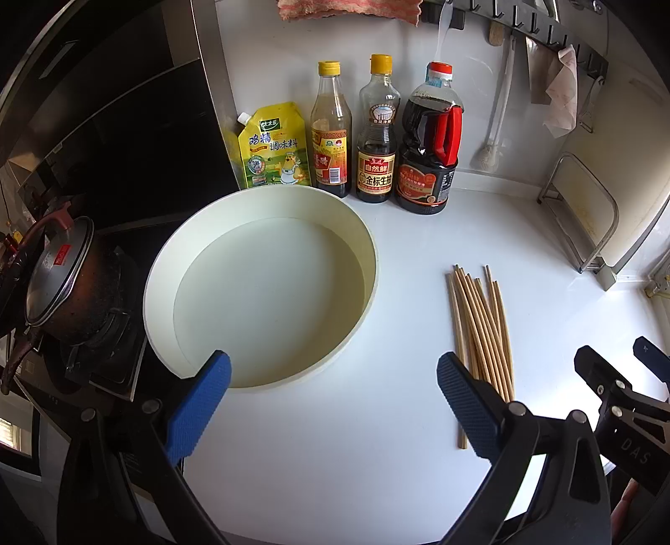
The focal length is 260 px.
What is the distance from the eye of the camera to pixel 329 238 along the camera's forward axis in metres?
0.362

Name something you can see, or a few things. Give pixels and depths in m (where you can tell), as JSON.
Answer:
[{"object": "yellow seasoning pouch", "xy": [272, 151], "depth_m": 0.415}, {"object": "lidded pot", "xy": [58, 276]}, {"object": "round cream basin", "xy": [268, 285], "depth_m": 0.320}]

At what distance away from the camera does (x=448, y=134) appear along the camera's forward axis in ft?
0.977

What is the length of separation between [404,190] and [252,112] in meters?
0.305

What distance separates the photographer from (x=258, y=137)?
1.291ft

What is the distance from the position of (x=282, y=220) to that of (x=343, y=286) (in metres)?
0.152

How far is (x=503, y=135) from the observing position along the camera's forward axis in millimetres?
363

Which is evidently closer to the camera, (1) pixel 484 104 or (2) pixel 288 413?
(2) pixel 288 413

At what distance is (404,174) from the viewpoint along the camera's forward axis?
38.2 centimetres

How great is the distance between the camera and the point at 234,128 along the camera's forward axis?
0.366 m

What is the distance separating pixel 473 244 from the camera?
38.2cm

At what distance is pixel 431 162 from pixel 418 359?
283mm

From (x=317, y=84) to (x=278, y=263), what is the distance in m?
0.304

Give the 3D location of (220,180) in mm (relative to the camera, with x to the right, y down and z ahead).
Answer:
(-200, -178, 397)

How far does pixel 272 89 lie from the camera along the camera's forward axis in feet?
1.102

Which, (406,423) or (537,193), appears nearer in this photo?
(406,423)

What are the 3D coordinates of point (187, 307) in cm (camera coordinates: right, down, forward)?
(-19.8, 3.6, 30.5)

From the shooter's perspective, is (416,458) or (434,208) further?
(434,208)
